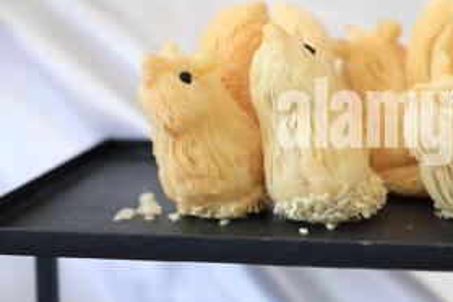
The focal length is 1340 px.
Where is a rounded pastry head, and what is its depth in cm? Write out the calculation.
Location: (179, 88)
Edges: (145, 112), (213, 62)
Size in pixels = √((213 - 145)² + (112 - 62)²) = 84 px
True size ≈ 2.2 cm
Depth = focal length · true size / size in pixels = 1340 · 2.2 / 84 = 35.1 cm
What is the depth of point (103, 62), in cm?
51.4
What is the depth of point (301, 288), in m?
0.48
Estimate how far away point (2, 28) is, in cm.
50.3
